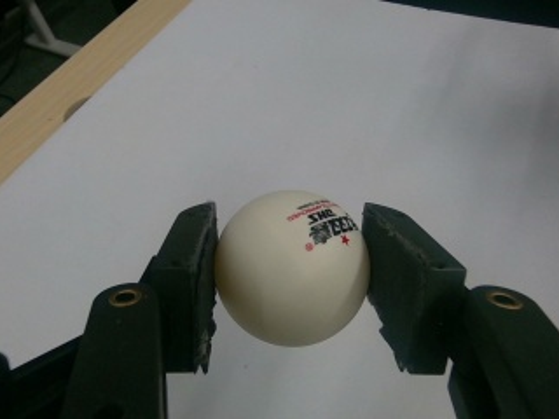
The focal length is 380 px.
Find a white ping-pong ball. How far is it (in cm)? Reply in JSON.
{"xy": [292, 266], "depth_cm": 7.2}
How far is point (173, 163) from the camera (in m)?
0.305
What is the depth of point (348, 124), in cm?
31.3
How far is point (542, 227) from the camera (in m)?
0.249
